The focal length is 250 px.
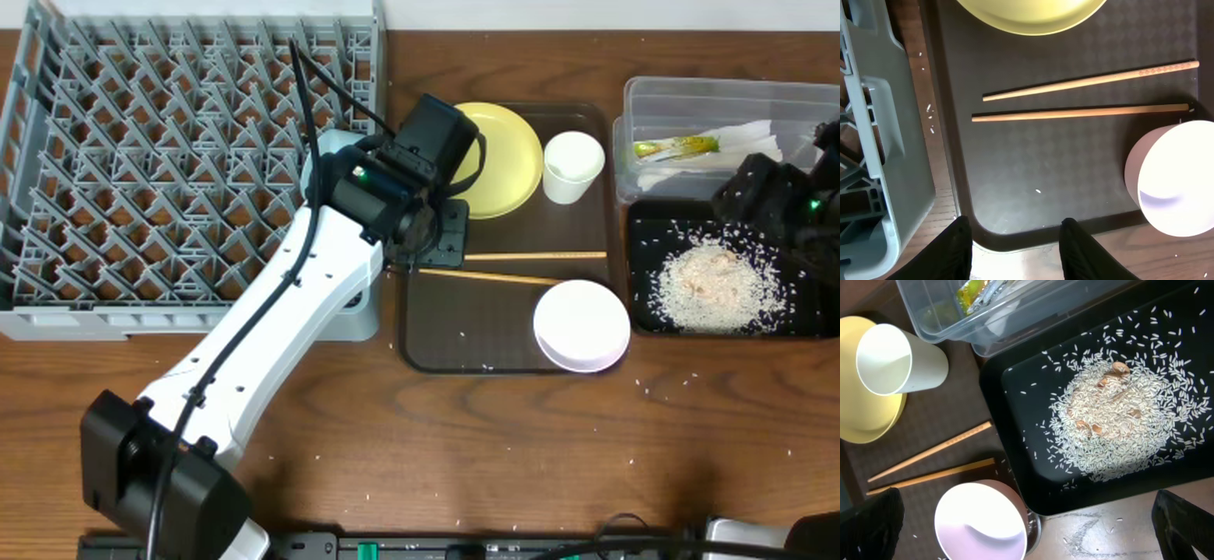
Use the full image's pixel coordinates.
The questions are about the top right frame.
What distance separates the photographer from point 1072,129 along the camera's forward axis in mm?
276

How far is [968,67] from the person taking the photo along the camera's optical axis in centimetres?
24.8

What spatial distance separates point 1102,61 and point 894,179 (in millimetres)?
228

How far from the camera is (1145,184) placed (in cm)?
29.8

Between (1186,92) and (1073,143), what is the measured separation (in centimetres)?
14.3

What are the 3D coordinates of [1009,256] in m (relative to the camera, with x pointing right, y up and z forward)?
(-0.020, -0.134, 0.289)

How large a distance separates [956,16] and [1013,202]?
0.198 metres

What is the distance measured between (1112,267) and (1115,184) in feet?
0.814

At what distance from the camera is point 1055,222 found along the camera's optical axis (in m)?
0.289

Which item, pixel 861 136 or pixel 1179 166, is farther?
pixel 1179 166

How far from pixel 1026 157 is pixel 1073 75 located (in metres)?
0.099

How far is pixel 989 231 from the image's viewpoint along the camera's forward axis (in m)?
0.277

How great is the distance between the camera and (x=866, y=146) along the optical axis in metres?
0.151

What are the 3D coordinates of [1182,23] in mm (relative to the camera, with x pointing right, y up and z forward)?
(169, 127, 280)

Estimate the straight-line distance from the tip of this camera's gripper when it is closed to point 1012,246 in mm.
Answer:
202

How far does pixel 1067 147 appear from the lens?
0.911ft

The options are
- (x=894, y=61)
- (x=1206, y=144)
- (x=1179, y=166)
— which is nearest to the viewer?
(x=894, y=61)

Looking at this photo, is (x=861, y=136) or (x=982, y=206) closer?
(x=861, y=136)

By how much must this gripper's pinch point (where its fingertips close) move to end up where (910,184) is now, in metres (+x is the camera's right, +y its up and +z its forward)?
(-0.089, -0.002, 0.106)

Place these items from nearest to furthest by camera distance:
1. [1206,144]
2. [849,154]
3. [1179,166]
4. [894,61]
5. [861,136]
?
[861,136] < [894,61] < [849,154] < [1206,144] < [1179,166]

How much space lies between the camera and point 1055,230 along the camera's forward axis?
0.290 metres

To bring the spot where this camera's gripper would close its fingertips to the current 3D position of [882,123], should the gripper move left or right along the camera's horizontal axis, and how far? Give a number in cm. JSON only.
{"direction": "left", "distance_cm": 10.4}

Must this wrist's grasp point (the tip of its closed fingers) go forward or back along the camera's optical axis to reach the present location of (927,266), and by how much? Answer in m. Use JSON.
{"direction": "back", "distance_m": 0.037}

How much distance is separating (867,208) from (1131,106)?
29.4 centimetres

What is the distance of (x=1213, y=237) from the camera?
0.335m

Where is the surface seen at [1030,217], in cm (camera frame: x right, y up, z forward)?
(0.4, -8.6, 28.3)
